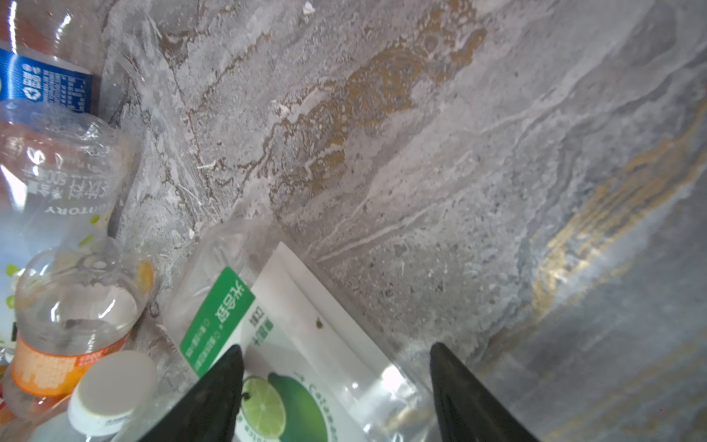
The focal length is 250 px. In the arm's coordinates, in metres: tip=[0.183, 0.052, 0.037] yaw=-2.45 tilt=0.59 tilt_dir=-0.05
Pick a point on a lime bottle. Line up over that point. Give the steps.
Lime bottle: at (282, 318)
Spot straight below the gripper: (332, 357)
Error right in the picture ≈ -0.013 m
Error up in the picture ≈ 0.019 m
Picture right, in the arm's axes = (cos(yaw), sin(yaw)) = (cos(-2.45), sin(-2.45)) = (-0.770, -0.638)
Picture up, in the arm's axes = (-sin(yaw), cos(yaw)) = (0.638, -0.770)
Move = error right × picture right + error up × picture up = -0.013 × (-0.770, -0.638) + 0.019 × (0.638, -0.770) = (0.022, -0.006) m
New position = tip + move = (0.183, 0.052) + (0.022, -0.006) = (0.205, 0.046) m
Distance to move = √(0.022² + (-0.006)²) = 0.023 m
Already lined up (within 0.02 m)? 0.023 ≥ 0.02, so no
